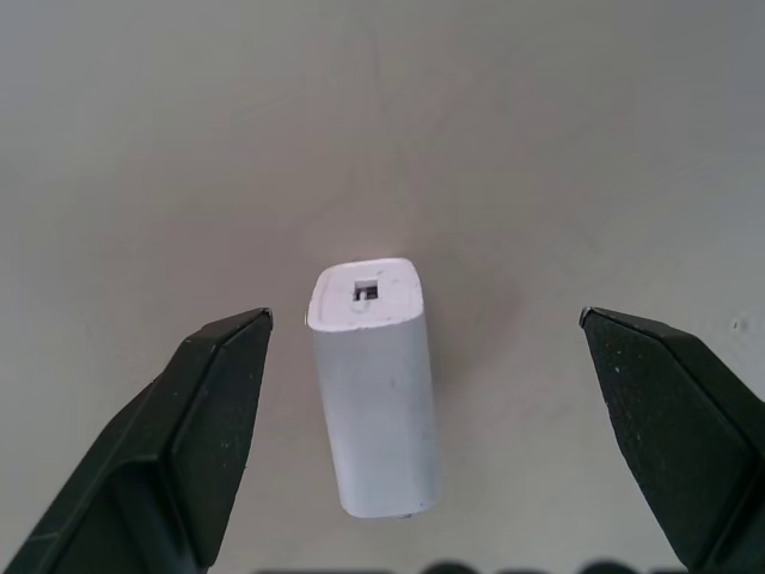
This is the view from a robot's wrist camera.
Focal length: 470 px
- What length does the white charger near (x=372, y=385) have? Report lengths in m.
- approx. 0.063 meters
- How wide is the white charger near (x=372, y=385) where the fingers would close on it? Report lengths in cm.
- approx. 2.5 centimeters
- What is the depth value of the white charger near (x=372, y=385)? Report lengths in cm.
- approx. 10.1 centimeters
